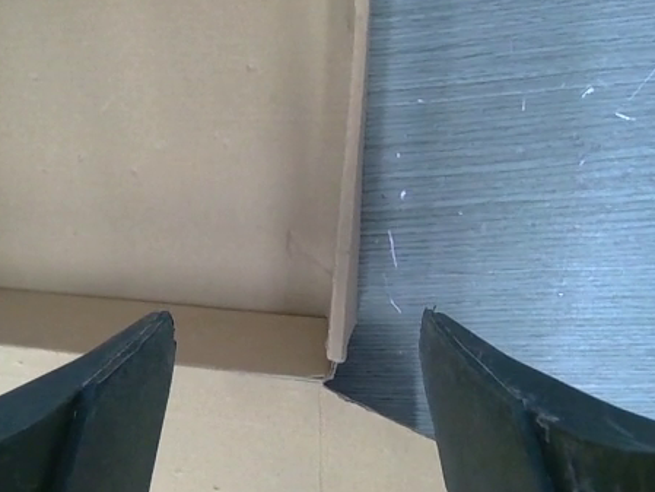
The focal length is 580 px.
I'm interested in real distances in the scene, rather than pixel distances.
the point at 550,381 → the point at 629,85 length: 18.9 cm
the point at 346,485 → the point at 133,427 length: 13.2 cm
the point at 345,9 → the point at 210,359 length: 16.2 cm
